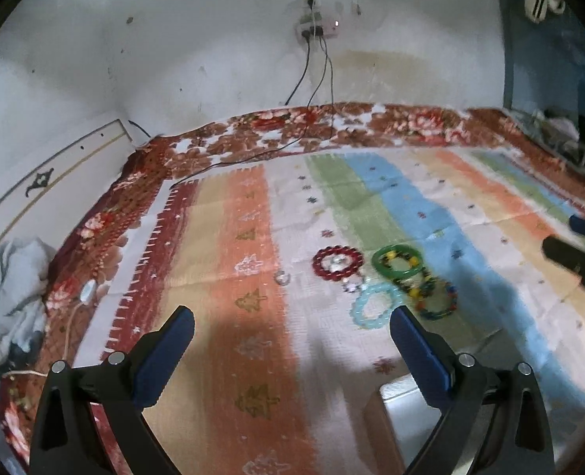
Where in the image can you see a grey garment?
[8, 297]

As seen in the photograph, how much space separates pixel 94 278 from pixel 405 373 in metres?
0.530

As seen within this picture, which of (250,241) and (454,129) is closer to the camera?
(250,241)

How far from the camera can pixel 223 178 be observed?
62.5 centimetres

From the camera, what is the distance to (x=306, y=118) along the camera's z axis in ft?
3.056

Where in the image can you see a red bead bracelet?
[339,262]

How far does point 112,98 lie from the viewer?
0.779 meters

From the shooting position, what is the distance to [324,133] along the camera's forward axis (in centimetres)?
83.7

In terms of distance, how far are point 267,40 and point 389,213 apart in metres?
0.918

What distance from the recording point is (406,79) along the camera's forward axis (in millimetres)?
892

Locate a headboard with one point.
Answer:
(52, 179)

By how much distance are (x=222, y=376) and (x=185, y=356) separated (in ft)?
0.186

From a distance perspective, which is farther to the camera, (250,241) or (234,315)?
(250,241)

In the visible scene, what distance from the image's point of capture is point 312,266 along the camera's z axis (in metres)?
0.346

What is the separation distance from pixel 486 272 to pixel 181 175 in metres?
0.802

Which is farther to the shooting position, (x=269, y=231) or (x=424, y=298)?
(x=269, y=231)

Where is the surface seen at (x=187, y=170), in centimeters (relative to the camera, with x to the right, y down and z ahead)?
(-33.6, -21.7, 70.7)

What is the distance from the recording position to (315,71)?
88.0 cm

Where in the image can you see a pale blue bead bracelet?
(374,305)

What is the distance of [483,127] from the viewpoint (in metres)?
0.805

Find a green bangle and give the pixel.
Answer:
(397,259)

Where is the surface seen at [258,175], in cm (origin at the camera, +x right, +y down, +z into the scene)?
(-8.9, -16.1, 61.2)

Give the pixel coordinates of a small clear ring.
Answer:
(283, 277)
